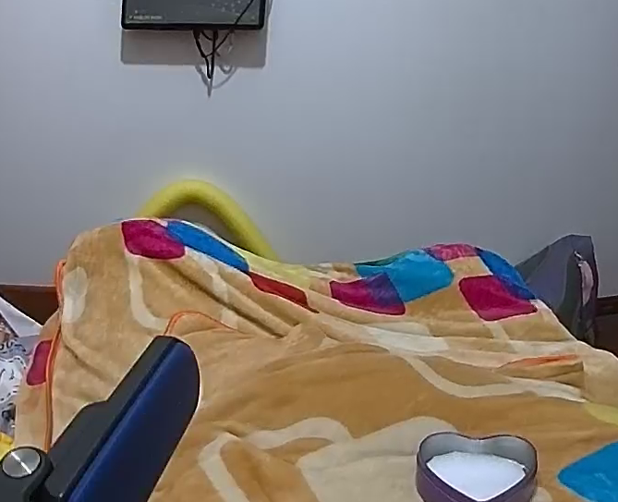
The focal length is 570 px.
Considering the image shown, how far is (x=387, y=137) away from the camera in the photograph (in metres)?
1.608

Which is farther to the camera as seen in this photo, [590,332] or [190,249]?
[590,332]

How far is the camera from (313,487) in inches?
17.50

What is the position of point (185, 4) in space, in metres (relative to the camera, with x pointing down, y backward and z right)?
(-0.620, -1.358, -0.346)

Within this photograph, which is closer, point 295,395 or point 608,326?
point 295,395

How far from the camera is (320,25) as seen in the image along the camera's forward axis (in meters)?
1.478

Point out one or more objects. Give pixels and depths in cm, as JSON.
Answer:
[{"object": "patchwork blanket", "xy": [343, 399], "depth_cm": 54.0}, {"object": "heart-shaped tin", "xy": [477, 480], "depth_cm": 42.3}]

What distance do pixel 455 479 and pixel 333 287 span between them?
0.585 meters

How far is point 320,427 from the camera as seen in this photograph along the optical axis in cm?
51.3

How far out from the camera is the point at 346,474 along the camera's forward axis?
465 mm

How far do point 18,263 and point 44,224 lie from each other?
0.172 metres

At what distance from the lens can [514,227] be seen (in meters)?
1.752

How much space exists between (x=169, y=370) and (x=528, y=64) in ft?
5.623

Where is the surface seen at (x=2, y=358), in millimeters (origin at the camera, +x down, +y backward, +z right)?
(170, -761, -470)

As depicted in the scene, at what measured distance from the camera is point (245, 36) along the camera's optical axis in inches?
58.02

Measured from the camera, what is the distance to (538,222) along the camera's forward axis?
175.5 centimetres

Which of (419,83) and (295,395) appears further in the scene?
(419,83)

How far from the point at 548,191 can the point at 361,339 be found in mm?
1199
